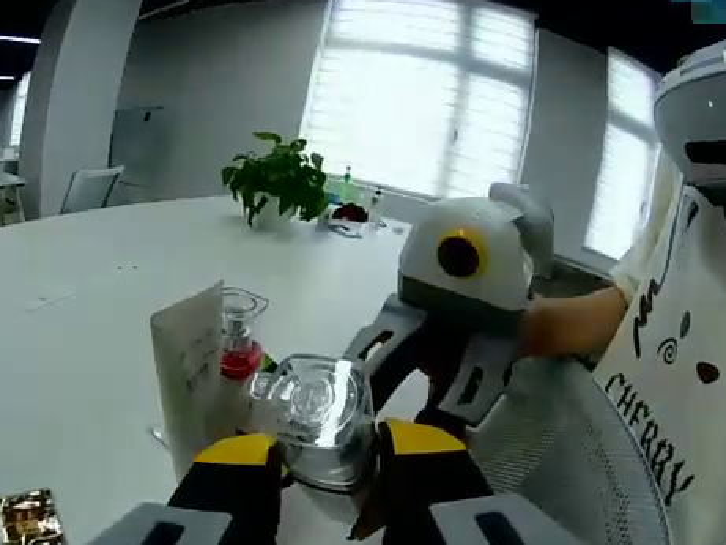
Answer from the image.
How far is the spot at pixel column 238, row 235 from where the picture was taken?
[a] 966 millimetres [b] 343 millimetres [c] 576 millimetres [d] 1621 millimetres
[a]
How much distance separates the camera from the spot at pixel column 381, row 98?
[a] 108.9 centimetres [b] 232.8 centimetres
[b]
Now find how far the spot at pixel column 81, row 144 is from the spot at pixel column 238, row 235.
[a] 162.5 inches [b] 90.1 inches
[b]
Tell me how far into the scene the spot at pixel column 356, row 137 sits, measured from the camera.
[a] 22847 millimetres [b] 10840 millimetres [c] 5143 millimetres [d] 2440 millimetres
[d]
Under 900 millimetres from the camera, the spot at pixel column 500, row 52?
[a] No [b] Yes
[a]
